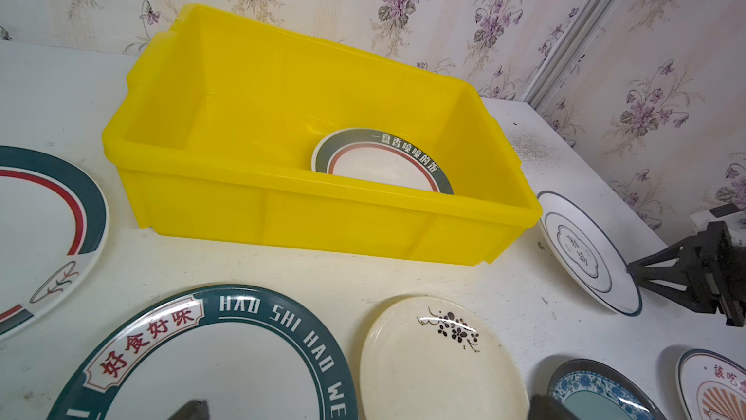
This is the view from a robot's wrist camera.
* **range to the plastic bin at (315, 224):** 29 cm
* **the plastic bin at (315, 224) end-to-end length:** 35 cm
